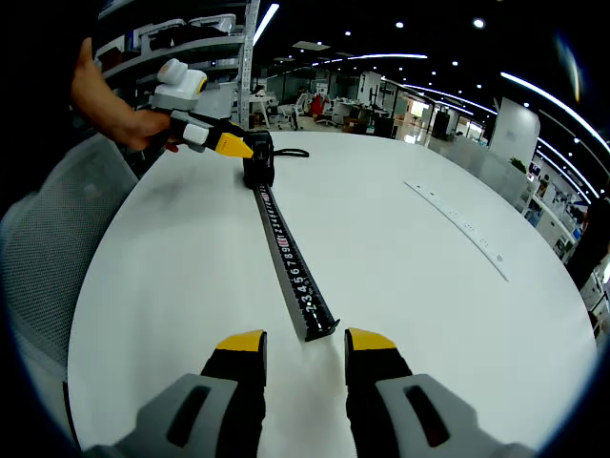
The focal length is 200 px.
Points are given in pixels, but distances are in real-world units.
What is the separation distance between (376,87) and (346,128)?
2095 mm

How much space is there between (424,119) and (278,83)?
4.62m

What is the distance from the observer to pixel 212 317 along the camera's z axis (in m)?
0.14

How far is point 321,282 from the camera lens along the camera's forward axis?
7.31 inches

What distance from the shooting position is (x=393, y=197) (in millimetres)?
336

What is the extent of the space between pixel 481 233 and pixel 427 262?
213mm

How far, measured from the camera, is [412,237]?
0.26 metres

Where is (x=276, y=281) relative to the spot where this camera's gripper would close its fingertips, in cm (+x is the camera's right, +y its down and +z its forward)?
(-3.3, -1.9, 5.6)

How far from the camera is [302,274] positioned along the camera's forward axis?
0.17m

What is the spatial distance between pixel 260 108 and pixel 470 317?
4.93m

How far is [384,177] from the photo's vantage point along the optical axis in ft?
1.32

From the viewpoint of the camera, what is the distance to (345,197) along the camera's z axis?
31.1 centimetres

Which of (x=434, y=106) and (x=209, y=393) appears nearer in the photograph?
(x=209, y=393)

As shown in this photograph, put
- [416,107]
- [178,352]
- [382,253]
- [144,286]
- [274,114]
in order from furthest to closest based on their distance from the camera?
[416,107] → [274,114] → [382,253] → [144,286] → [178,352]

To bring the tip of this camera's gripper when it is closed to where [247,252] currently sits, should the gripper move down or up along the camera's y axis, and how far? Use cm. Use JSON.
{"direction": "up", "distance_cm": 4.4}

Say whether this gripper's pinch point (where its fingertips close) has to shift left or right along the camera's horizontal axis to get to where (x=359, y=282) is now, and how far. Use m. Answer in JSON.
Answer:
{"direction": "right", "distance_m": 0.046}

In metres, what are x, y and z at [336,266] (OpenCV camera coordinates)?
(0.029, 0.032, 0.203)

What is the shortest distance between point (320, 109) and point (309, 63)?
1818mm

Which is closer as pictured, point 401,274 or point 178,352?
point 178,352

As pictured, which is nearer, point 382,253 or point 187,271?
point 187,271

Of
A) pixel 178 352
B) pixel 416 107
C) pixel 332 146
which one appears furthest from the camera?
pixel 416 107

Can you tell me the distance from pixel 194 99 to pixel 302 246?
0.846ft

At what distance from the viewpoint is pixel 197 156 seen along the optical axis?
42.1 centimetres

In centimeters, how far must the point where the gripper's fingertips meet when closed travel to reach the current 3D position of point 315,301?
2.7

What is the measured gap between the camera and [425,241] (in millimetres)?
249

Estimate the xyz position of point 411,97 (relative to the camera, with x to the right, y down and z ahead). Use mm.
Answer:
(3264, -4384, 4693)

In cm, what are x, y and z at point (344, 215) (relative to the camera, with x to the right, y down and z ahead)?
(5.0, -2.8, 27.5)
